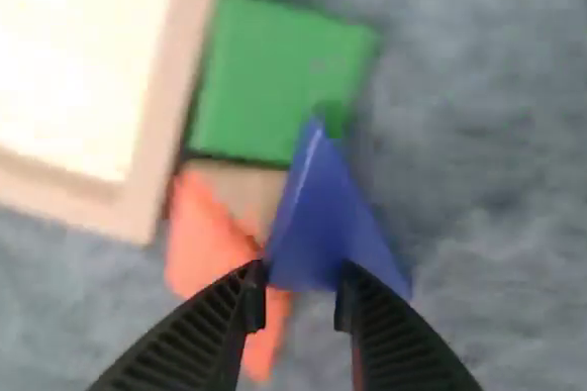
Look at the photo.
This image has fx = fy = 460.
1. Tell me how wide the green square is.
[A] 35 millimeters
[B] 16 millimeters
[A]
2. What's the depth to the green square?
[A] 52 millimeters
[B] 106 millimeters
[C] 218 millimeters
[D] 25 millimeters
[B]
